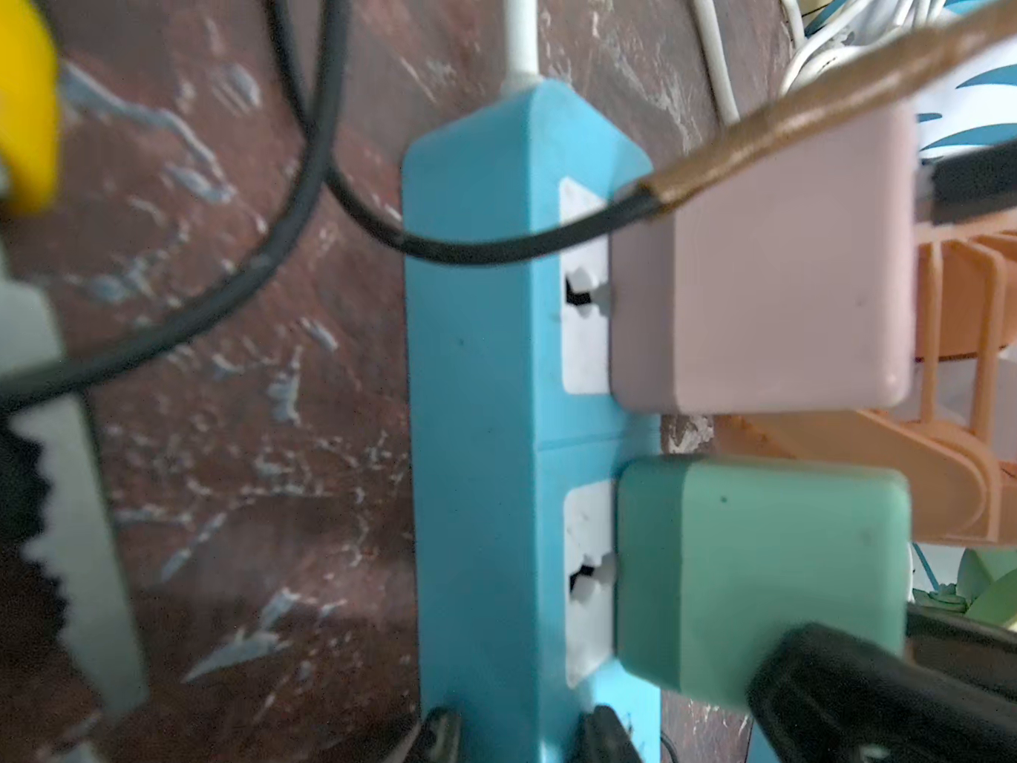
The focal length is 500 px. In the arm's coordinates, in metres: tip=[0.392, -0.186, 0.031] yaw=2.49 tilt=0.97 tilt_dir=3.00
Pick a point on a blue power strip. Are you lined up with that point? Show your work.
Blue power strip: at (511, 440)
Where the gripper would land if lowered straight down: (516, 725)
Gap right in the image ≈ -0.007 m
Gap up in the image ≈ 0.051 m
Image right, in the arm's axes = (cos(yaw), sin(yaw)) = (cos(2.49), sin(2.49)) = (-0.795, 0.606)
Image up, in the arm's axes = (-sin(yaw), cos(yaw)) = (-0.606, -0.795)
Move = gap right × image right + gap up × image up = -0.007 × (-0.795, 0.606) + 0.051 × (-0.606, -0.795) = (-0.025, -0.045) m
Target = tip + move = (0.392, -0.186) + (-0.025, -0.045) = (0.367, -0.231) m
Length of the move = √((-0.025)² + (-0.045)²) = 0.051 m
Lined up (within 0.02 m)? 0.051 ≥ 0.02, so no
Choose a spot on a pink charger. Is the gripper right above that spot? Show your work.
Pink charger: at (764, 283)
Where the gripper would land if lowered straight down: (516, 725)
Gap right in the image ≈ 0.016 m
Gap up in the image ≈ 0.075 m
Image right, in the arm's axes = (cos(yaw), sin(yaw)) = (cos(2.49), sin(2.49)) = (-0.795, 0.606)
Image up, in the arm's axes = (-sin(yaw), cos(yaw)) = (-0.606, -0.795)
Move = gap right × image right + gap up × image up = 0.016 × (-0.795, 0.606) + 0.075 × (-0.606, -0.795) = (-0.058, -0.050) m
Target = tip + move = (0.392, -0.186) + (-0.058, -0.050) = (0.334, -0.236) m
Length of the move = √((-0.058)² + (-0.050)²) = 0.077 m
Lined up (within 0.02 m)? 0.077 ≥ 0.02, so no
